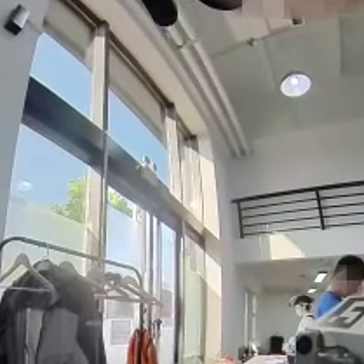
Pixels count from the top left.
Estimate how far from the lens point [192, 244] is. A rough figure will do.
It's 369 centimeters away.

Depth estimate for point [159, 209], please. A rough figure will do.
302 centimeters from the camera.

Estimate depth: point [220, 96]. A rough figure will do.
464 centimeters, roughly.

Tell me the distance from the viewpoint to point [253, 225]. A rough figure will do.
Roughly 480 centimeters.

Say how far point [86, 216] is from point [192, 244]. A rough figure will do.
Around 205 centimeters, point to point.

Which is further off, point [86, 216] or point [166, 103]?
Point [166, 103], it's more distant.

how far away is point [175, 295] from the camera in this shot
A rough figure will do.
Maybe 292 centimeters.

